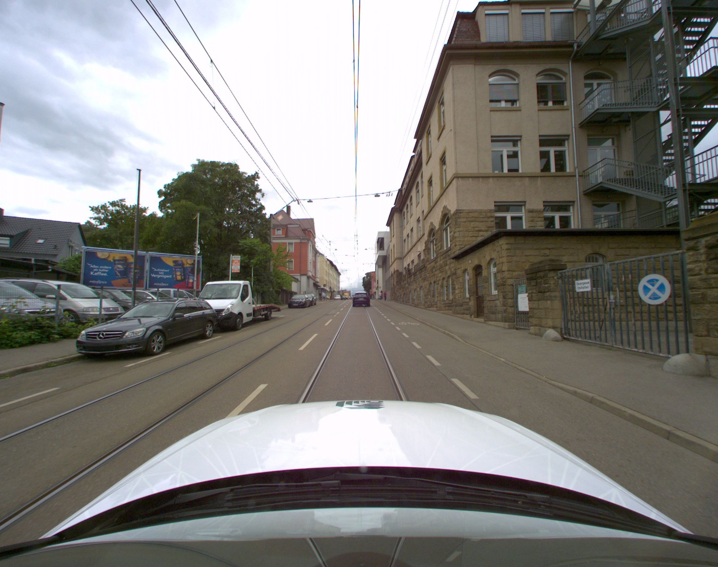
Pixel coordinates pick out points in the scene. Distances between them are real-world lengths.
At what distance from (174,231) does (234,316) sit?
676 inches

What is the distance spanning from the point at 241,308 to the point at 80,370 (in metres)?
6.82

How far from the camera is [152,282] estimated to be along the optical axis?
23.0 metres

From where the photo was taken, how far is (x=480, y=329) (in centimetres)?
1108

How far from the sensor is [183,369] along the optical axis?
235 inches

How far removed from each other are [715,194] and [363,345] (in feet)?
50.8

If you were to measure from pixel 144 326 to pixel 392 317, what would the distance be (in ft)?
43.4

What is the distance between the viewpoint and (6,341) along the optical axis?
7.48m

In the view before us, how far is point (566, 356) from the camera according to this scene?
6410mm

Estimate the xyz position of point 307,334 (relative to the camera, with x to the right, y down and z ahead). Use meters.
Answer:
(-1.92, 1.89, 10.71)

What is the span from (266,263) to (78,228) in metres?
25.2

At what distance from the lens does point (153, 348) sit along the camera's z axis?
296 inches

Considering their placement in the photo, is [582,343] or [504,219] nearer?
[582,343]

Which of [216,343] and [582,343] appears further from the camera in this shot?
[216,343]

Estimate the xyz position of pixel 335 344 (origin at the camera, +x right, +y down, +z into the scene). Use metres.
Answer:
(-0.69, 1.81, 8.67)

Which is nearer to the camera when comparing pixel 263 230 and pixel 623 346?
pixel 623 346

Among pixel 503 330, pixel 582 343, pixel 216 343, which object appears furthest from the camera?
pixel 503 330

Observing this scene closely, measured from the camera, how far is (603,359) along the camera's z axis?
5.92 metres

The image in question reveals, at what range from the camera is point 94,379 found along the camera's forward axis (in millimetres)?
5352

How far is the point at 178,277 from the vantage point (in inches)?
943

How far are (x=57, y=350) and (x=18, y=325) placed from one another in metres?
1.57

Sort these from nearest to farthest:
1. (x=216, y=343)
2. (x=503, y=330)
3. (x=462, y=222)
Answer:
(x=216, y=343), (x=503, y=330), (x=462, y=222)

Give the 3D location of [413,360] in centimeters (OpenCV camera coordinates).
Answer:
(125, 174, 658)
